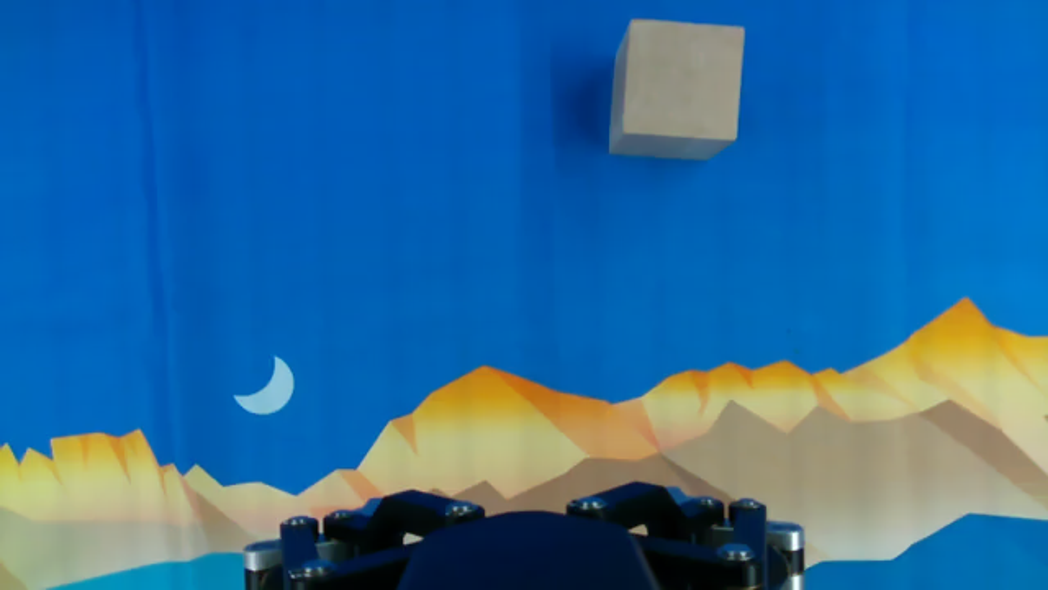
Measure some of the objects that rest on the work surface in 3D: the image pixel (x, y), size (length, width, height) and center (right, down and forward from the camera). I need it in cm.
1. wooden cube: [677, 92]; [6.3, 6.3, 6.0]; [8.0, -10.9, 41.5] cm

